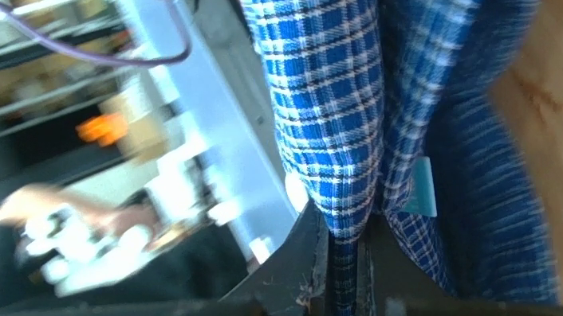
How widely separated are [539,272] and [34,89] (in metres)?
4.798

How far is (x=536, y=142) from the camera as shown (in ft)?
0.577

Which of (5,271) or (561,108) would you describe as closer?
(561,108)

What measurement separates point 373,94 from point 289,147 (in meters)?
0.021

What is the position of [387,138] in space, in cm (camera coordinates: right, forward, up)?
(2.4, 11.4, 0.4)

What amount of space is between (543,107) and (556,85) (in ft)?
0.036

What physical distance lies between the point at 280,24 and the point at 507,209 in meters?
0.090

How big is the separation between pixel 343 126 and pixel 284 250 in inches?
1.09

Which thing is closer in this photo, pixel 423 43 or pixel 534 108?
pixel 423 43

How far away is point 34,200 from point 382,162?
3.465 feet

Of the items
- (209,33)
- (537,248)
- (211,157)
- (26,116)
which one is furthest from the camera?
(26,116)

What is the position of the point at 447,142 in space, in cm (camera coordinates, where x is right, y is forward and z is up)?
(4.9, 14.7, 0.4)

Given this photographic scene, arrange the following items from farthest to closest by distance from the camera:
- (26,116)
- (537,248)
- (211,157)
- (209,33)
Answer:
(26,116) → (211,157) → (209,33) → (537,248)

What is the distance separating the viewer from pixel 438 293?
8.1cm

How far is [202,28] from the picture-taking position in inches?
20.73

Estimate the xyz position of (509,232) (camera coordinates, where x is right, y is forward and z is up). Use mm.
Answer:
(67, 143, -22)

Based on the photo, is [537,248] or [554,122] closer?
[537,248]

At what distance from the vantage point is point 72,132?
4414 millimetres

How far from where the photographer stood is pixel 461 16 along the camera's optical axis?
95mm

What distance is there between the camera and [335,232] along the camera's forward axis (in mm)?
113

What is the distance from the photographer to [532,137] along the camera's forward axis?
6.95 inches

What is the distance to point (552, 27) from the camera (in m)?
0.149

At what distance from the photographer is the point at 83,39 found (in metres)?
4.155
